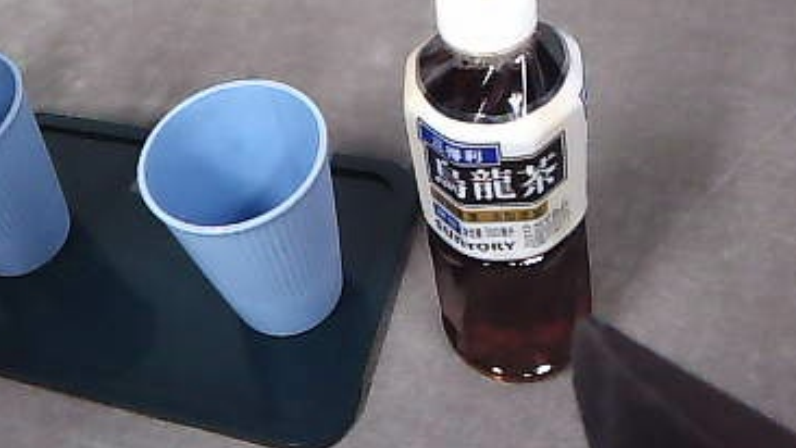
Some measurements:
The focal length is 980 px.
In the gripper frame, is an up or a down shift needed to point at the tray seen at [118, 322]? It's down.
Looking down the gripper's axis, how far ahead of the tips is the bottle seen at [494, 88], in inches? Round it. That'd be 8 in.
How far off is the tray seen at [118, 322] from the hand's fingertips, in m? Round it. approx 0.39 m
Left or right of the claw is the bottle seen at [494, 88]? It's right for the bottle seen at [494, 88].
